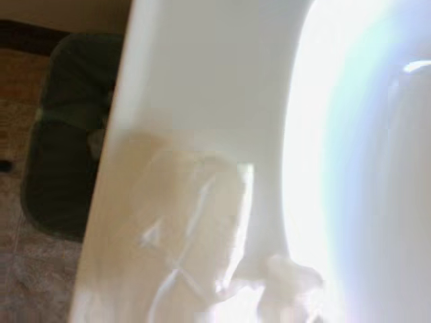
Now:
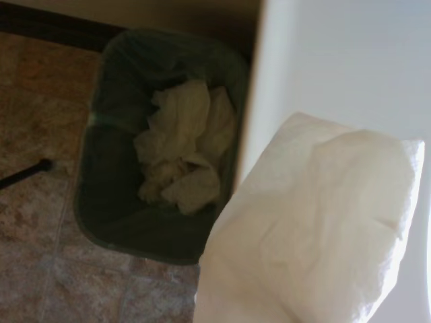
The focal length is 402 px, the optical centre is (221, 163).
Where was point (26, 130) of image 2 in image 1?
out of view
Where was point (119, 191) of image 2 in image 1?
[71, 186]
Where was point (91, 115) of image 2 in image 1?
[38, 111]
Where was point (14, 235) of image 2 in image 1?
out of view
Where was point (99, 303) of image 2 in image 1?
[59, 300]
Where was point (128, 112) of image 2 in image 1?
[79, 109]
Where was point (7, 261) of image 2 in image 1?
out of view
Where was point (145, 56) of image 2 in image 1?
[93, 55]
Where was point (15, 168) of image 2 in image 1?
out of view
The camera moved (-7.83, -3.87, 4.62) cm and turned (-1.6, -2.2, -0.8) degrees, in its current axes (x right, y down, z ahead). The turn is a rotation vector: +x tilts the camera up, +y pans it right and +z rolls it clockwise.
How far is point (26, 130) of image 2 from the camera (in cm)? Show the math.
Same point in image 1: out of view, so can't triangulate
Estimated depth ≈ 114.5 cm
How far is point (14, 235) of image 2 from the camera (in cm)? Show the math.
Same point in image 1: out of view, so can't triangulate
Estimated depth ≈ 113.0 cm
